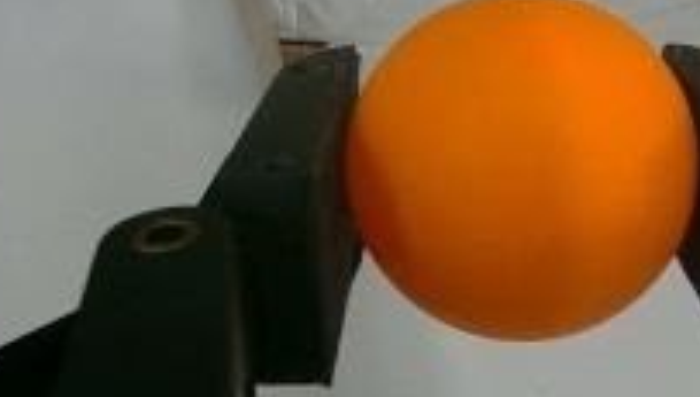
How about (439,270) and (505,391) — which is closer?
(439,270)

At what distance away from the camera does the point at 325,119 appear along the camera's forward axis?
0.292ft

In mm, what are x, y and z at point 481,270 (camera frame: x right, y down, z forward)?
(15, 8, 85)

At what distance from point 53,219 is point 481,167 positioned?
278 mm

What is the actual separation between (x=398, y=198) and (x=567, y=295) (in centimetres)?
2.2

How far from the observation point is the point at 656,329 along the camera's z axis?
287 mm

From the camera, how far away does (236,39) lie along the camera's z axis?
12.67 inches

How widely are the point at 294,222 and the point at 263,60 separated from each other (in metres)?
0.196

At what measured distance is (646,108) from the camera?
0.083 metres

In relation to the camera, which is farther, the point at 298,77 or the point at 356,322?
the point at 356,322

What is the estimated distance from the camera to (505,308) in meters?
0.087

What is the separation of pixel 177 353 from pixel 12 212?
0.962 feet

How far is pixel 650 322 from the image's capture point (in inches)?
11.31

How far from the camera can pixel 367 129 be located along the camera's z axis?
0.301ft

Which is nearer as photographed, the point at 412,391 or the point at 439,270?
the point at 439,270

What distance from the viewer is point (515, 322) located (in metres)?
0.089

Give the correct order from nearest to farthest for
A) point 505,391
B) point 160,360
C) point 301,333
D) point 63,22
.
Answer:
point 160,360, point 301,333, point 505,391, point 63,22

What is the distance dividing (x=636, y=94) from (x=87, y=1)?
11.73 inches

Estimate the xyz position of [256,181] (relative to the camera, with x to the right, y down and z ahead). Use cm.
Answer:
(-0.9, -0.2, 7.8)

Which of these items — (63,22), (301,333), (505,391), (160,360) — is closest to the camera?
(160,360)

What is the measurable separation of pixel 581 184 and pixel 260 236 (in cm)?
3.5

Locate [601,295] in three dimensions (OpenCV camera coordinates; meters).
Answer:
(0.029, 0.011, 0.085)

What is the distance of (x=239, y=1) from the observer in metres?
0.224
